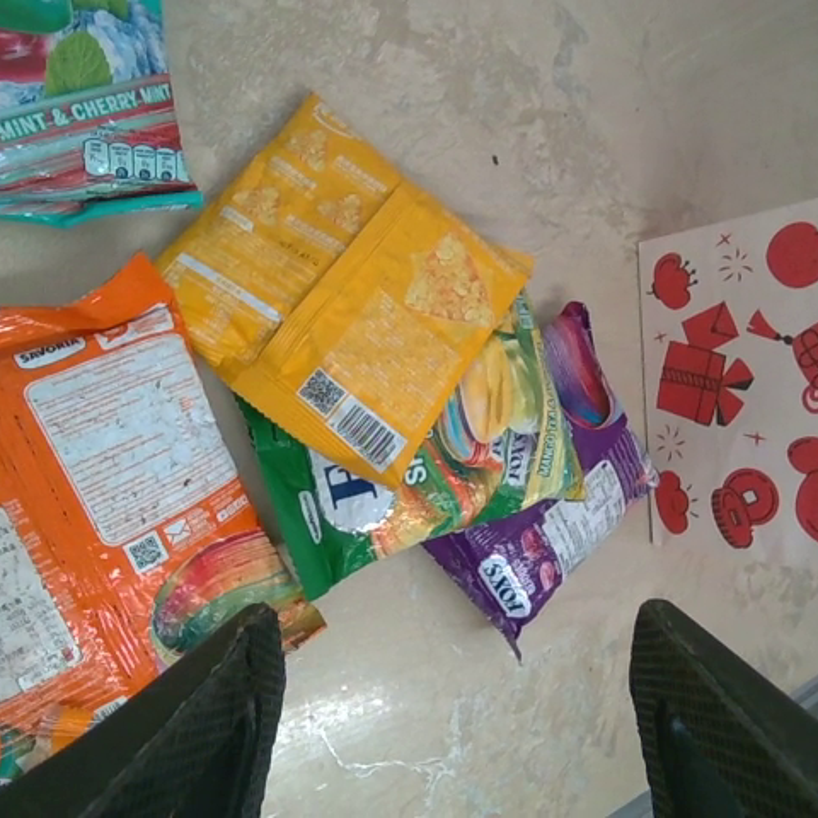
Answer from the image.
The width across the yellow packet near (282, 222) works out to 55 millimetres.
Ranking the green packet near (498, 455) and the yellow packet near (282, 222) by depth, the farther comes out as the green packet.
